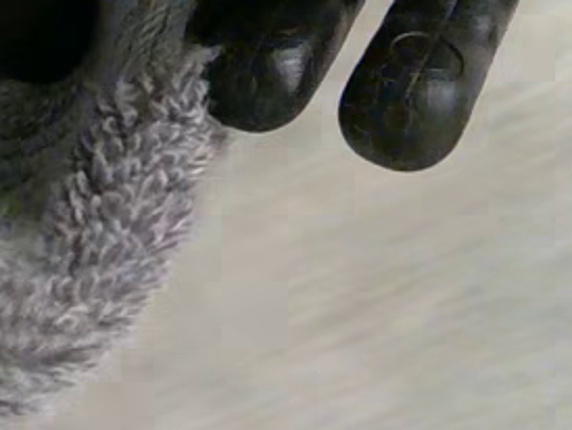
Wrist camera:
Work out how far point (x=451, y=289) is from the camera's viewpoint.
[1] 29.4 cm
[2] 96.9 cm
[3] 53.4 cm
[3] 53.4 cm
What's the distance between point (x=316, y=389) and point (x=295, y=412)?
[1] 2.0 cm
[2] 3.0 cm
[1] 2.0 cm
Compute the depth of point (x=195, y=270) in camera coordinates.
[1] 53.6 cm
[2] 27.2 cm
[1] 53.6 cm
What depth does the camera see point (x=257, y=335) at?
[1] 101.1 cm
[2] 53.5 cm
[2] 53.5 cm
